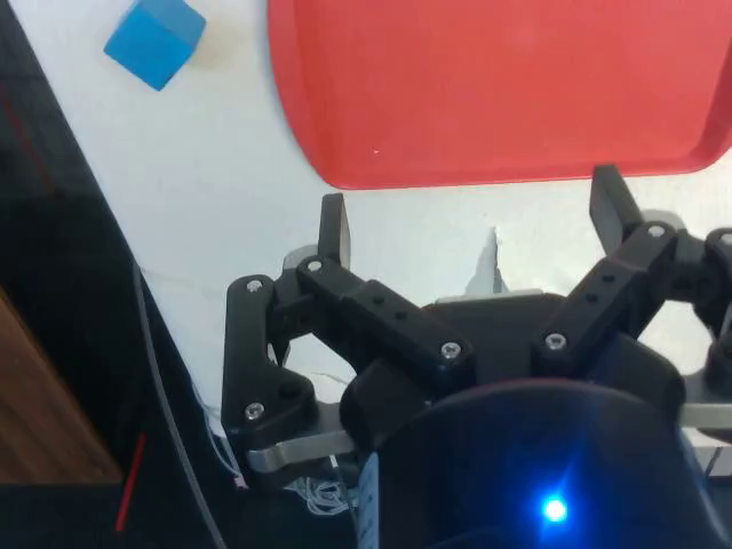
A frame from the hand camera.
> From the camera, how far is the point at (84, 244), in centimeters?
About 172.7 cm
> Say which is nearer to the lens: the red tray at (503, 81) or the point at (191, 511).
The red tray at (503, 81)
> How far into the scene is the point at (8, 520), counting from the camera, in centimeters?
About 111.3 cm
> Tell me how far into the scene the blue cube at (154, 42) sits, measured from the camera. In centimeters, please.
About 50.7 cm
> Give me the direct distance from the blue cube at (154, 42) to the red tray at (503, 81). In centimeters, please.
About 27.4 cm
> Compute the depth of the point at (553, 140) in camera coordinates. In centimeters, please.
About 61.5 cm
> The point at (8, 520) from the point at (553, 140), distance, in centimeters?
About 101.9 cm
